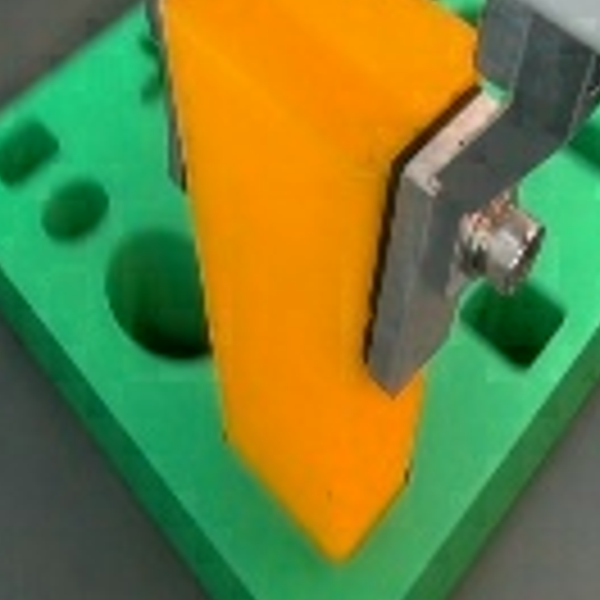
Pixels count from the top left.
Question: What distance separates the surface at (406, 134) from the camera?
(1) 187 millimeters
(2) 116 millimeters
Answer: (2) 116 millimeters

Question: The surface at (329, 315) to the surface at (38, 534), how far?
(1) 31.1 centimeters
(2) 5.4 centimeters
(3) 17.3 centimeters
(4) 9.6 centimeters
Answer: (3) 17.3 centimeters

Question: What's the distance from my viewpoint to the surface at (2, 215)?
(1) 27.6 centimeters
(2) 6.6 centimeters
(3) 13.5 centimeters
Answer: (1) 27.6 centimeters

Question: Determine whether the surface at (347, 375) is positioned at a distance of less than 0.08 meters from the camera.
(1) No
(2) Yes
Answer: (1) No

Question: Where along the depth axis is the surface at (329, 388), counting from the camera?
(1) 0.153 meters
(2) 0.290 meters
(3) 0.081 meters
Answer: (1) 0.153 meters

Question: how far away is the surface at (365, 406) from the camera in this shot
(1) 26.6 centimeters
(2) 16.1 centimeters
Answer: (2) 16.1 centimeters

